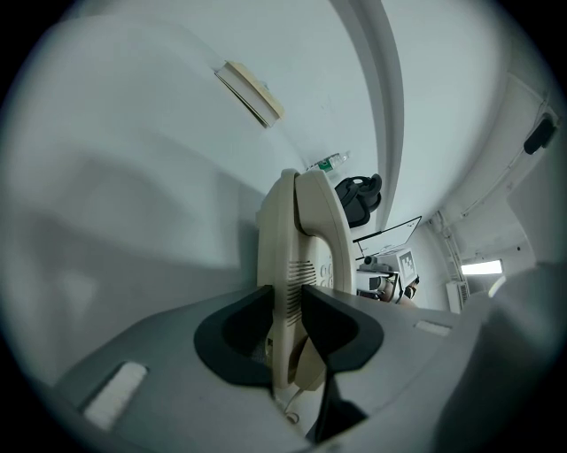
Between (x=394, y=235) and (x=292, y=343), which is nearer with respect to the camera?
(x=292, y=343)

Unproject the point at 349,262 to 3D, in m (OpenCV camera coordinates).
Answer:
(0.050, 0.029, 0.096)

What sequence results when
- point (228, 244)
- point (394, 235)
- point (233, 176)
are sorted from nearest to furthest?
point (228, 244)
point (233, 176)
point (394, 235)

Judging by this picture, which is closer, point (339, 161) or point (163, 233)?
point (163, 233)

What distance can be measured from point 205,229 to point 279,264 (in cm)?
6.6

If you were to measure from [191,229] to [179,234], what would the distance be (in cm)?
1.1

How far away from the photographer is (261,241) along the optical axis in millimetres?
118

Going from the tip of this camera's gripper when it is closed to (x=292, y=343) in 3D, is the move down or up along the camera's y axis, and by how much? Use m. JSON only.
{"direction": "down", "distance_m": 0.049}

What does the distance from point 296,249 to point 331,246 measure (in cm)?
2.8

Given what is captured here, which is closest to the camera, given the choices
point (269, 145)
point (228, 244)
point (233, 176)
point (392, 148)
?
point (228, 244)

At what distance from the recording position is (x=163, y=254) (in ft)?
0.216

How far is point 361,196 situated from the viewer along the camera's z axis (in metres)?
0.616

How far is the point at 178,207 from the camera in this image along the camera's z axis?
83 mm

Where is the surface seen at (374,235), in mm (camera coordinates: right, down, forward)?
(994, 121, 1329)

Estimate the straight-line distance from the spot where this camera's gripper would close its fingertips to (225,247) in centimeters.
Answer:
7.0

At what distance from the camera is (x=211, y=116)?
0.458 ft

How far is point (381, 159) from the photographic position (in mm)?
859

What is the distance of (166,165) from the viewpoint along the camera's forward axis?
79mm

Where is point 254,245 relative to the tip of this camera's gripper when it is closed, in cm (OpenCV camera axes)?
(-4.3, -3.0, 3.9)

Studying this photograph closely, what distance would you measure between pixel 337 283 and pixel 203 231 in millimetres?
115

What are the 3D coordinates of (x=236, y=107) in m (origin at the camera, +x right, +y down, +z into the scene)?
(-0.101, -0.243, 0.214)

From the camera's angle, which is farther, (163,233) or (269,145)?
(269,145)

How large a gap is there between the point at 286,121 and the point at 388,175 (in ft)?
3.324

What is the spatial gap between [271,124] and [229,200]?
0.299 meters

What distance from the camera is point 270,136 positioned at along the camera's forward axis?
1.082 feet

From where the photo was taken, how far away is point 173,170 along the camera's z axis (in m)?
0.084

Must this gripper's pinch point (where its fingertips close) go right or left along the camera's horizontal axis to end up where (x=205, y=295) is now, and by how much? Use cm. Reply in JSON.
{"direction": "left", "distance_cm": 6.5}
